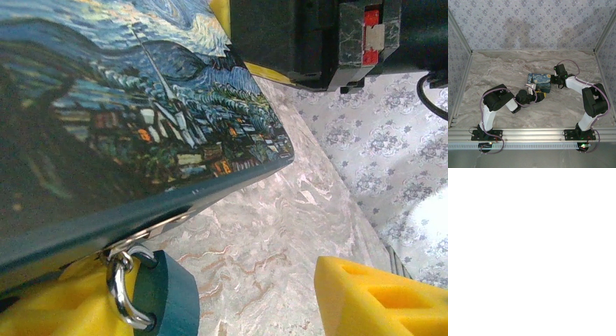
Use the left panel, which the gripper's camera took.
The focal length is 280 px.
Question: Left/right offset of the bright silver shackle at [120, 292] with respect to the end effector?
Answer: Best guess: 2.6 cm left.

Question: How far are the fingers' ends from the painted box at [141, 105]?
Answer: Something like 6.3 cm.

